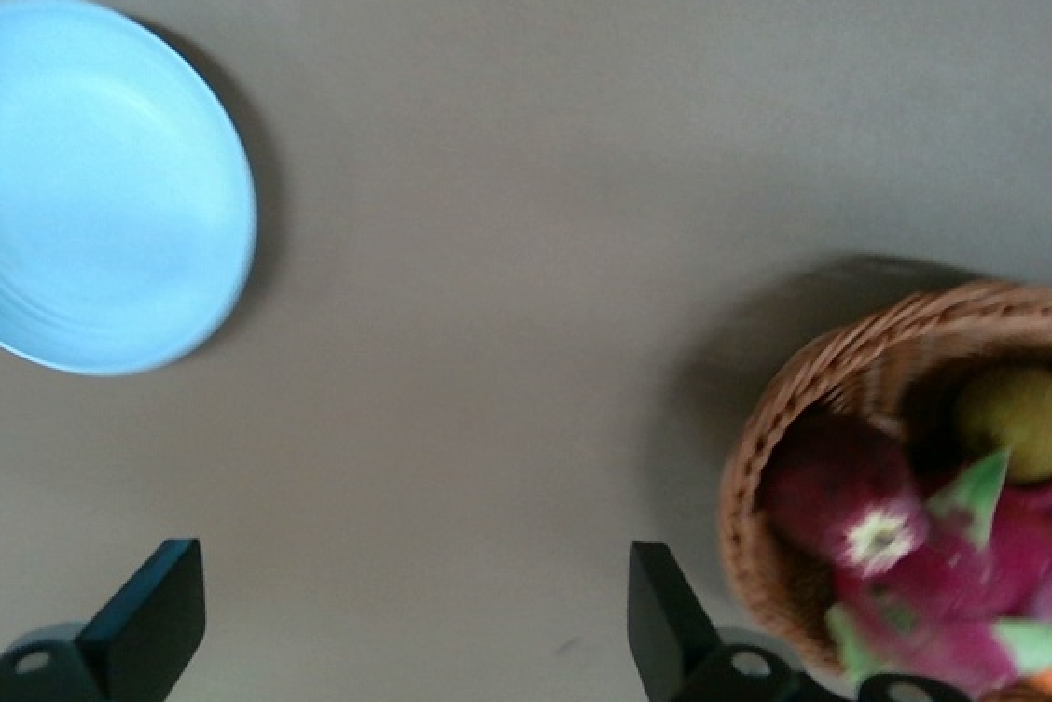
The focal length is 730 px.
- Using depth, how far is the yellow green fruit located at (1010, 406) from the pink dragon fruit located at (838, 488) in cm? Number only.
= 11.4
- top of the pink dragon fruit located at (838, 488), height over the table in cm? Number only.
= 10.6
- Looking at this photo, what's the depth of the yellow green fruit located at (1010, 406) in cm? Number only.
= 36.9
